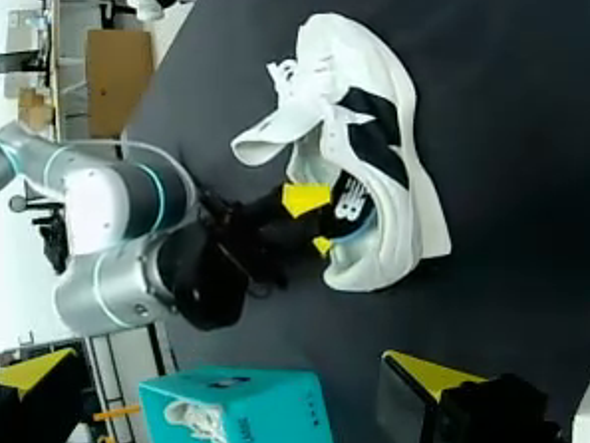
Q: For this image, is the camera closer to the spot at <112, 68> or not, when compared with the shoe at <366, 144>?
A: No.
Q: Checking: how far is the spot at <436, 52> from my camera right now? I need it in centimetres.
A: 36.2 centimetres.
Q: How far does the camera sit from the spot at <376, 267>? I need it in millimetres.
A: 343 millimetres.
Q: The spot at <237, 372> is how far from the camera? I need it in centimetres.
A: 69.1 centimetres.
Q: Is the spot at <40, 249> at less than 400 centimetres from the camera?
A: Yes.
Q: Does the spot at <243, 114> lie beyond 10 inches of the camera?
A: Yes.
